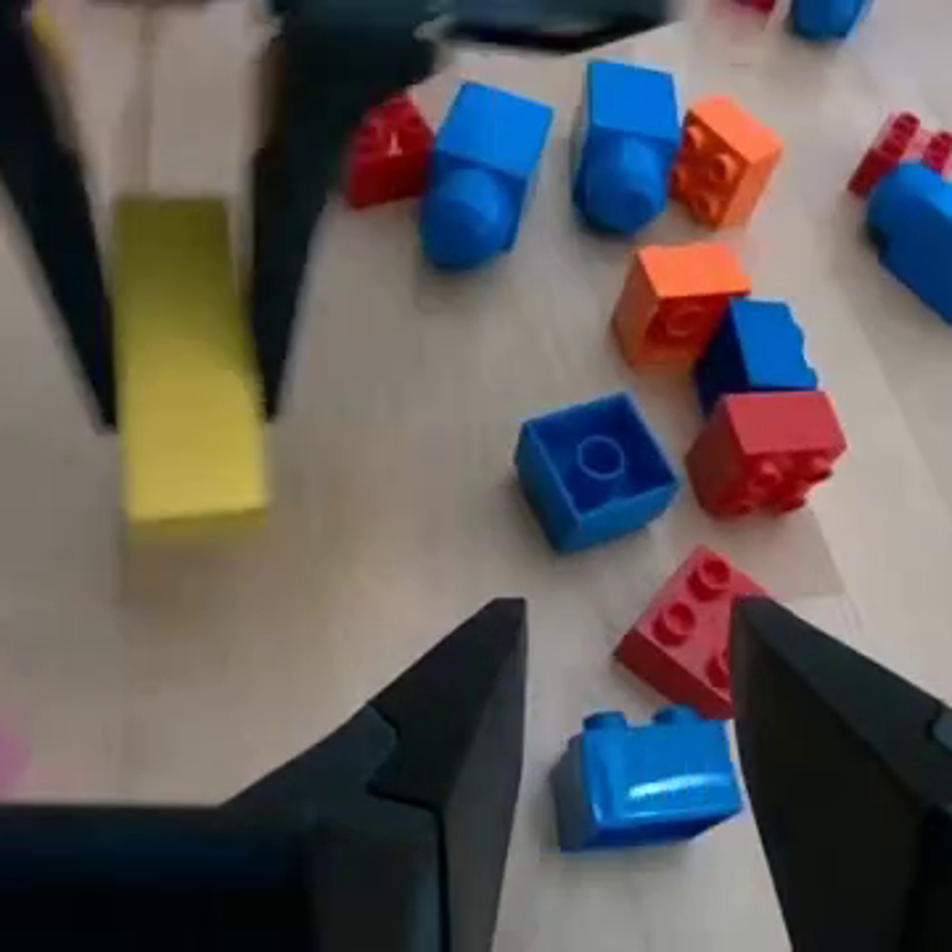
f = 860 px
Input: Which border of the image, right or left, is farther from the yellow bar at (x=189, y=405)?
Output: right
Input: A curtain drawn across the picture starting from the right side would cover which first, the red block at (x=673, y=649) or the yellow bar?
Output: the red block
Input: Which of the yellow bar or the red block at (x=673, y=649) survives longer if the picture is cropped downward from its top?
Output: the red block
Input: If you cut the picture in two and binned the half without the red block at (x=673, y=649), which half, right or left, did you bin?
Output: left
